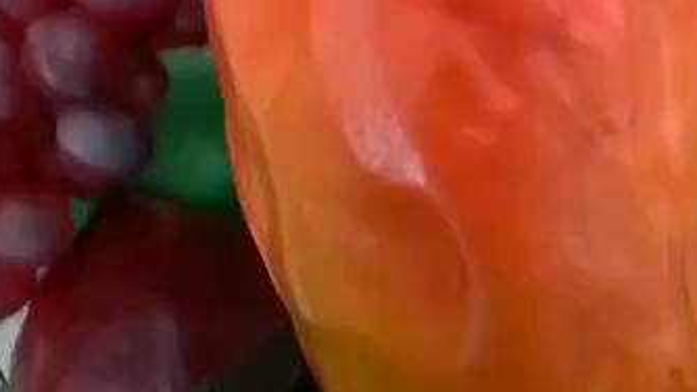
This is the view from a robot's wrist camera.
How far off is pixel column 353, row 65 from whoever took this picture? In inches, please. 2.5 in
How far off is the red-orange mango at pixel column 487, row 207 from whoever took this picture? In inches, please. 2.4 in
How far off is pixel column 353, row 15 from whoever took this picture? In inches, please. 2.5 in
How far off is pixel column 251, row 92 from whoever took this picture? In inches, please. 2.7 in
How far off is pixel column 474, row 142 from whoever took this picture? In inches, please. 2.4 in
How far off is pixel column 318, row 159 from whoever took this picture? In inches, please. 2.6 in
